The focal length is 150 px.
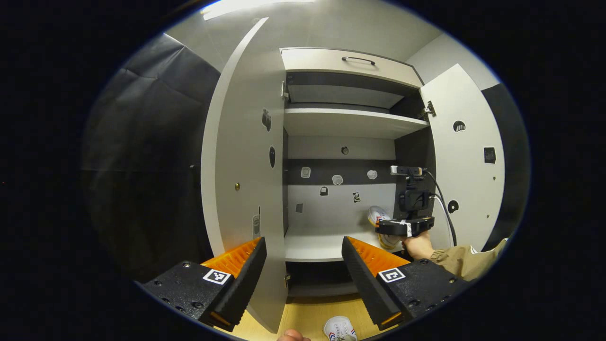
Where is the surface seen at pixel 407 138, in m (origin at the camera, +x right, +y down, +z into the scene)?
(0.398, -0.149, 0.461)

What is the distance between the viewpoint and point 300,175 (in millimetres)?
560

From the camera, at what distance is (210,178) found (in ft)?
0.316

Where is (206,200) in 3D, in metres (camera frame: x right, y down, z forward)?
(-0.072, 0.023, 0.097)

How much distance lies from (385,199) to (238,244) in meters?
0.594

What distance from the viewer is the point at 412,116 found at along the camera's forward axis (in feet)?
1.344

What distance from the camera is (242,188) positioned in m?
0.140

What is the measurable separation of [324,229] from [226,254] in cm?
49.1

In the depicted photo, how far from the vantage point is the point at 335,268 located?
480 millimetres

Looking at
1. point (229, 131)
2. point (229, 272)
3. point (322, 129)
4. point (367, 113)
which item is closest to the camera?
point (229, 272)

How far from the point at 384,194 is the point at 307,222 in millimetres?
343

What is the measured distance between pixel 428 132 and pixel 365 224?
466 millimetres

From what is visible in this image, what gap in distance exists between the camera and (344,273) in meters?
0.442

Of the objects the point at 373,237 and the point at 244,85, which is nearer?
the point at 244,85

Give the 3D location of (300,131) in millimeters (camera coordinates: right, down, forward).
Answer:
(-7, -160, 504)

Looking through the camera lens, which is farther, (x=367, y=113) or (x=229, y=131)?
(x=367, y=113)

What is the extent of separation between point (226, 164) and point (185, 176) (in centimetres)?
56.5

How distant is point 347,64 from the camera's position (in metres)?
0.345

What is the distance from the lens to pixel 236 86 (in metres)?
0.111

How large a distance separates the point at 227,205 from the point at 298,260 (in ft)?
1.095

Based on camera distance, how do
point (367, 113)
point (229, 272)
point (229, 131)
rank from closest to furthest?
point (229, 272) < point (229, 131) < point (367, 113)

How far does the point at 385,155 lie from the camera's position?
55.1cm

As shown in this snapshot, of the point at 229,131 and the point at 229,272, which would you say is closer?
the point at 229,272
